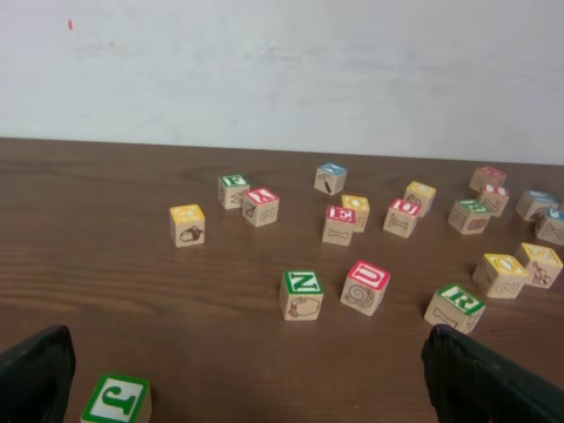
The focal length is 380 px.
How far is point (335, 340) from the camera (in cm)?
30.3
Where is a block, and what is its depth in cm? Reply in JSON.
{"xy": [119, 404], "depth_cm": 21.5}
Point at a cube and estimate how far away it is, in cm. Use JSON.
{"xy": [302, 291], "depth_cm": 30.4}
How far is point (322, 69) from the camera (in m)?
0.560
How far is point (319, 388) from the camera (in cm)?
26.7
